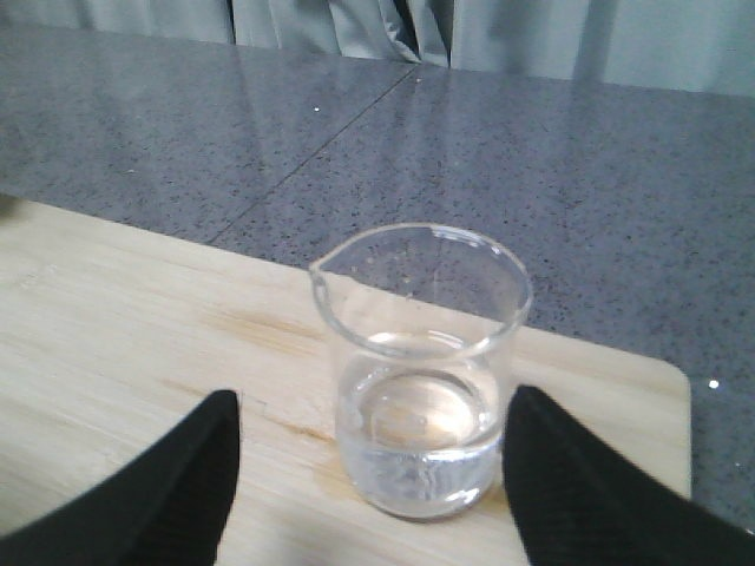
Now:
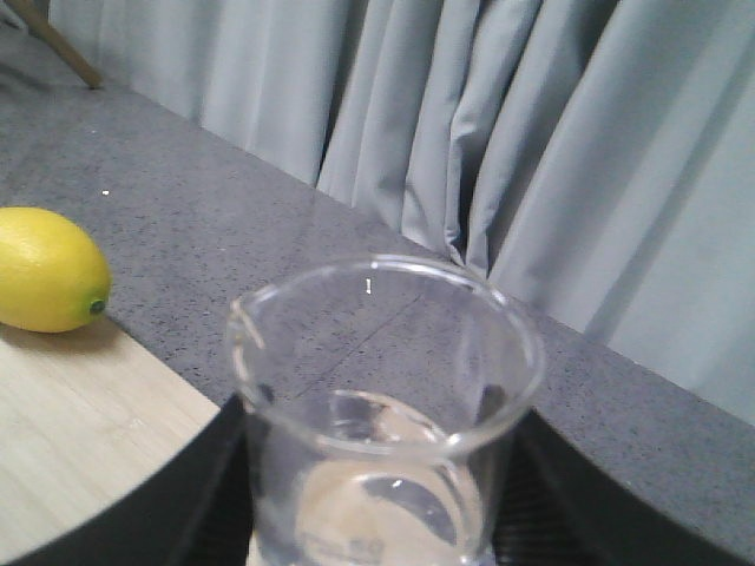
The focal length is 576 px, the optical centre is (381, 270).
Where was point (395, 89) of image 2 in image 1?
out of view
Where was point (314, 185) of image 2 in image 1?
[232, 42]
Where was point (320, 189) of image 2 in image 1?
[239, 43]
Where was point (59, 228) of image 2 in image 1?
out of view
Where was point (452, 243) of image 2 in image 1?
[398, 38]
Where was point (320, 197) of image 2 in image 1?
[241, 50]
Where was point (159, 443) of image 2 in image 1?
[83, 278]
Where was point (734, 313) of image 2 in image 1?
out of view
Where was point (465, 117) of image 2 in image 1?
out of view
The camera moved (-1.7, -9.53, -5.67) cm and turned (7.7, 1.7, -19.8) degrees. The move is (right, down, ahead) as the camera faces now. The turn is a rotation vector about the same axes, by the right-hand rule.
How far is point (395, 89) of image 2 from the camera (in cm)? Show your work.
Match in image 1: out of view, so can't triangulate
Depth by eye ~ 57.5 cm
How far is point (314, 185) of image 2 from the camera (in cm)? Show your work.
Match in image 1: (232, 42)
Lens distortion: small
Without the rotation = (232, 42) rotated by (-7.7, -1.7, 19.8) degrees = (291, 87)
Parallax in y = 87 - 185 = -98 px
Pixels from centre = 87 - 270 = -183 px
Depth = (focal length * move down - pixels from centre * move ahead) / parallax = (576 * (-9.53) - (-183) * (-5.67)) / (-98) = (-5489.28 - 1037.61) / (-98) = -6526.89 / (-98) = 66.6 cm
